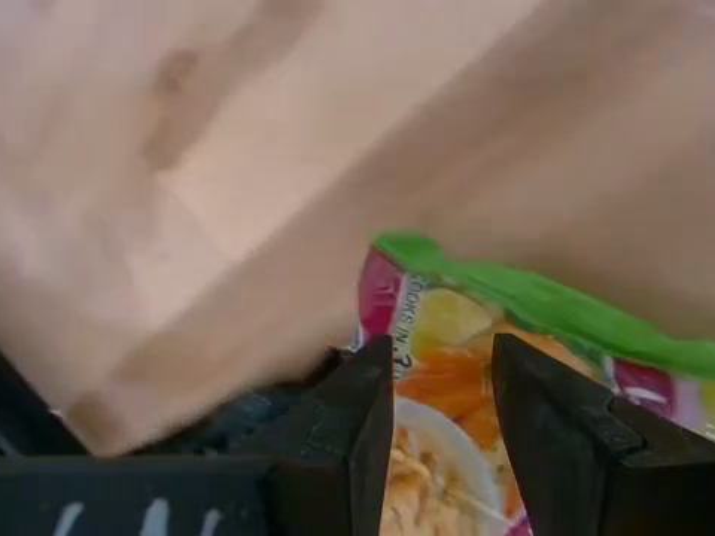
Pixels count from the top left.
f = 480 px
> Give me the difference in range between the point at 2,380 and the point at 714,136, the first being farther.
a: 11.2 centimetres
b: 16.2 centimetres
a
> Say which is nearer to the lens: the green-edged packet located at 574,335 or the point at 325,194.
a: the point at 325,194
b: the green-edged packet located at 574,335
b
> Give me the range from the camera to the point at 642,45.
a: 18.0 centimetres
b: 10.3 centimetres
b
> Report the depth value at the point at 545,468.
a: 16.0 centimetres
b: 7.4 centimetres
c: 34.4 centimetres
b
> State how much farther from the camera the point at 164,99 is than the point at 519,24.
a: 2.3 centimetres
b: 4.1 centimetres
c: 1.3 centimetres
b
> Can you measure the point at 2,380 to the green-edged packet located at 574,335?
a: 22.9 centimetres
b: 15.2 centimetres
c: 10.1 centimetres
a
